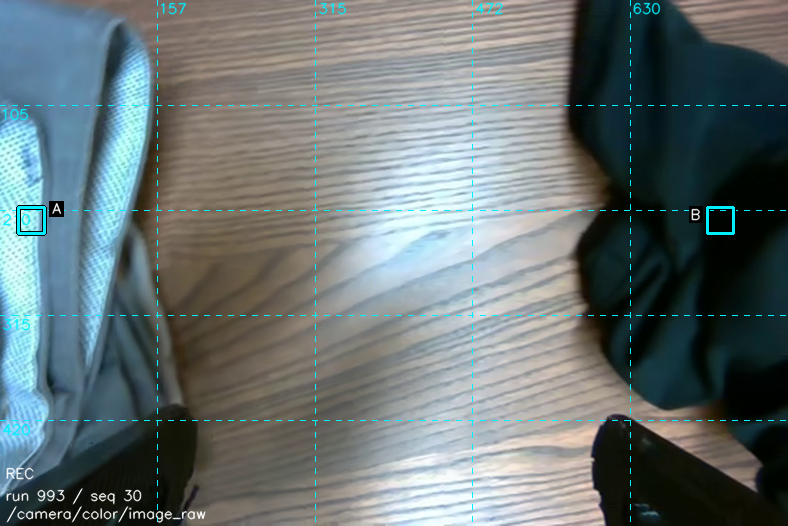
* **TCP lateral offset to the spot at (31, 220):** left: 12 centimeters
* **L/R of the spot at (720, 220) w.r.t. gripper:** right
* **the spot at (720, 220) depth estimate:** 22 centimeters
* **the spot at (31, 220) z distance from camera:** 15 centimeters
